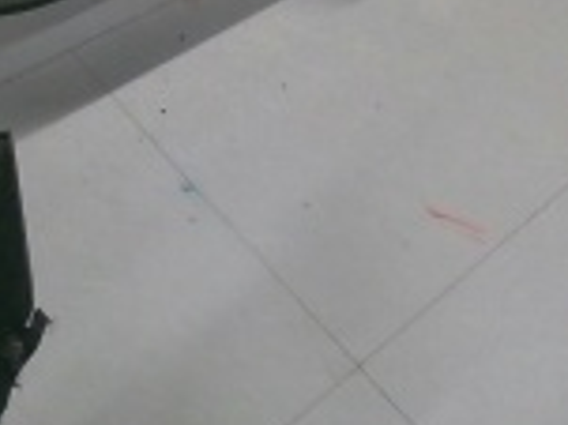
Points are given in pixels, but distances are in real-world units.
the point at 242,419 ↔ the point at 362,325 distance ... 3 cm
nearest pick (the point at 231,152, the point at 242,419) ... The point at 242,419
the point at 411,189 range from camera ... 18 cm
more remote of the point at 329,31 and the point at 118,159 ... The point at 329,31
